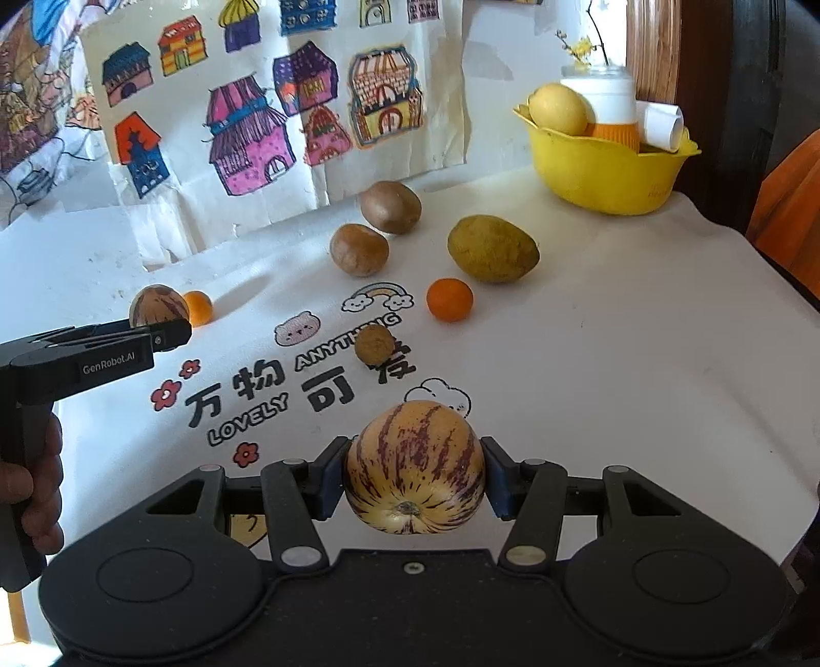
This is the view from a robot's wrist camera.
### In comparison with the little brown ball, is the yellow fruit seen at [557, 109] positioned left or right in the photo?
right

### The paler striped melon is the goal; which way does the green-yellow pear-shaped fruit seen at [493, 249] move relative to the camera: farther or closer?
closer

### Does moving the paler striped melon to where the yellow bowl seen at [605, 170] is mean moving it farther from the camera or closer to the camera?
farther

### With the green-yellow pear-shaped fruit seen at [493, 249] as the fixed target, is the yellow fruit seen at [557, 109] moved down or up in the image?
down

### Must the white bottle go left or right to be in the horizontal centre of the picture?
left

